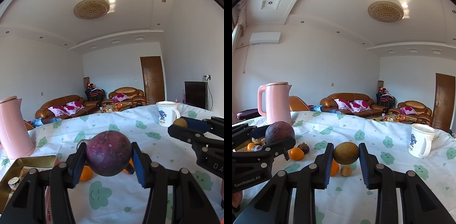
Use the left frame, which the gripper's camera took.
The tin at x=25, y=163 vs point x=196, y=100: is the first one farther from the camera? Write 1 for yes and 0 for no. 0
Depth reading at point x=59, y=156? 10.9 inches.
Looking at this photo, what's the depth of the purple fruit at x=109, y=153? 3.4 inches.
Quick one: depth of the worktop at x=146, y=146? 11.4 inches.
